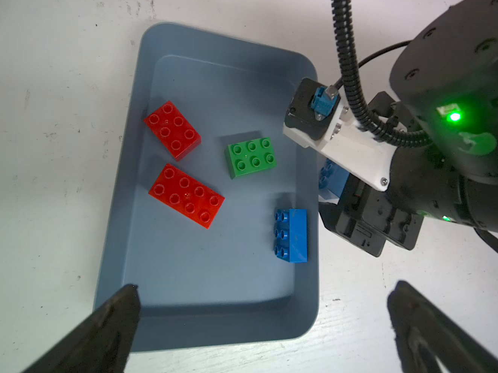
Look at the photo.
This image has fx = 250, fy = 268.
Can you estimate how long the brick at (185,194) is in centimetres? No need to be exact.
close to 6 centimetres
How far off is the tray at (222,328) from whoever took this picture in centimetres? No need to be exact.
Close to 23 centimetres.
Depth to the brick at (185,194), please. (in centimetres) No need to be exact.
The camera is 24 centimetres from the brick at (185,194).
